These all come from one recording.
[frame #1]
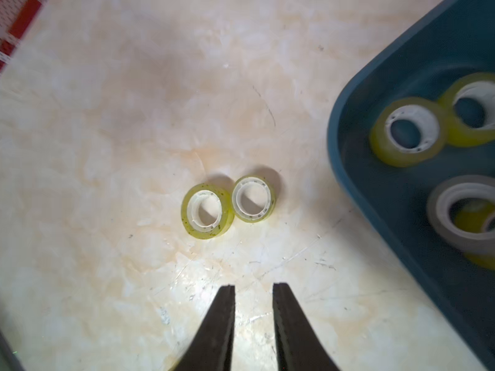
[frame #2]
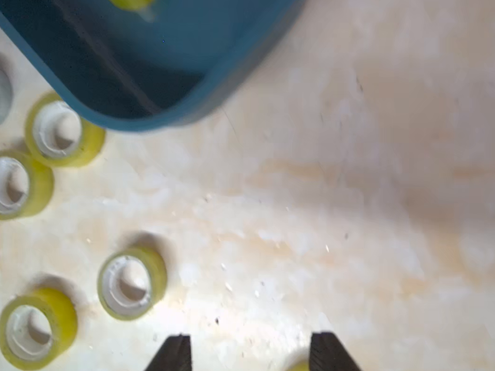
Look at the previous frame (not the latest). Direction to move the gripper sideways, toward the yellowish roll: right.
